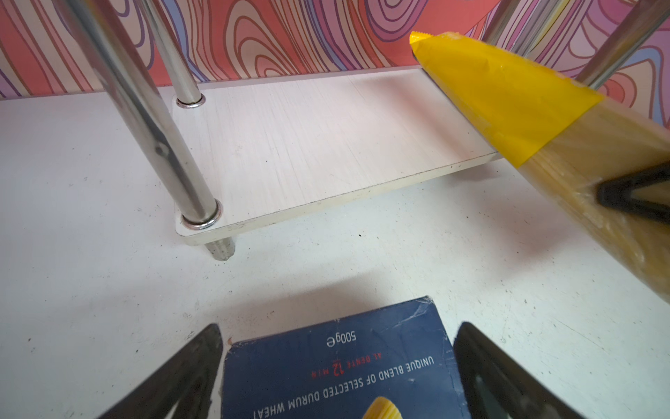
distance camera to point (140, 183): 28.2cm
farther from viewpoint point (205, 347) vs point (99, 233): point (99, 233)
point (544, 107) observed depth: 18.4cm
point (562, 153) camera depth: 18.2cm
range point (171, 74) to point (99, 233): 17.2cm
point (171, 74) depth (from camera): 24.7cm
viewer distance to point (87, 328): 19.5cm
